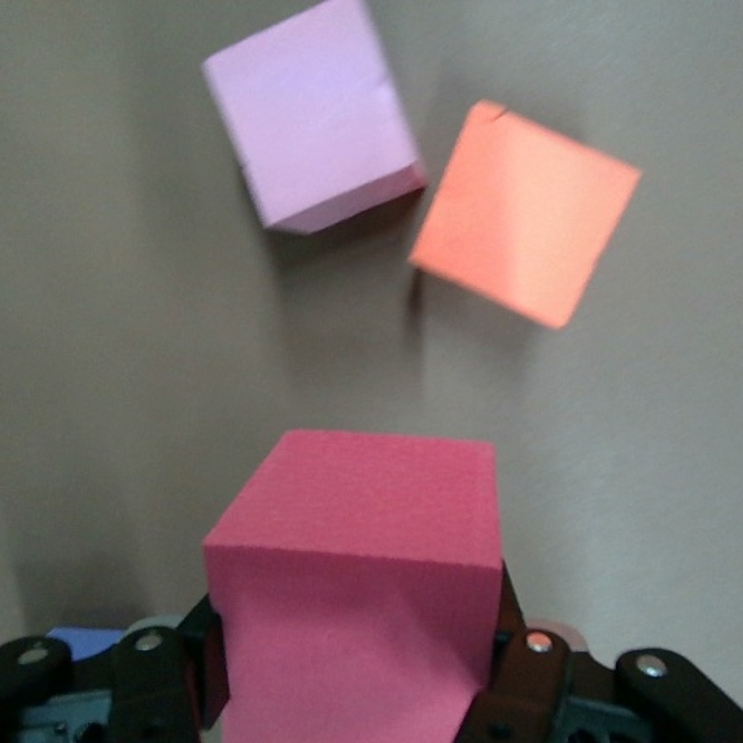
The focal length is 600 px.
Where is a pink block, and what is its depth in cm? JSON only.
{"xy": [313, 110], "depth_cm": 21.0}
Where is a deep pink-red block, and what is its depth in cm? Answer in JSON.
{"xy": [356, 565], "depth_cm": 11.5}
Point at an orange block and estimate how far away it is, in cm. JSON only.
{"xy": [525, 214], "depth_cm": 21.0}
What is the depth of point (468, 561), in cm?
11.4
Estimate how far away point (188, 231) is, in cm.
28.2
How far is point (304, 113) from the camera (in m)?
0.210
